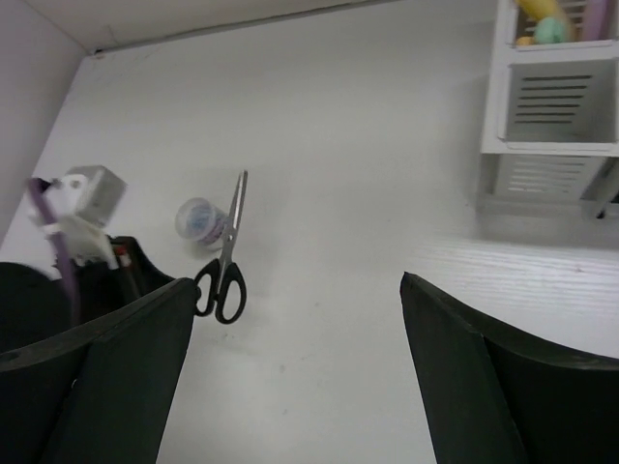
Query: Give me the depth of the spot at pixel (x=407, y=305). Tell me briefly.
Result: About 14.3 cm from the camera.
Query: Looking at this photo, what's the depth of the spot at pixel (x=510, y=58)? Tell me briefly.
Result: Looks like 31.9 cm.
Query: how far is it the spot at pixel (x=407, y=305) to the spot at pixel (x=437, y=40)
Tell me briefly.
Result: About 48.6 cm.
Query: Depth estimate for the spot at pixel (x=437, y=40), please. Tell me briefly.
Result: About 51.0 cm from the camera.
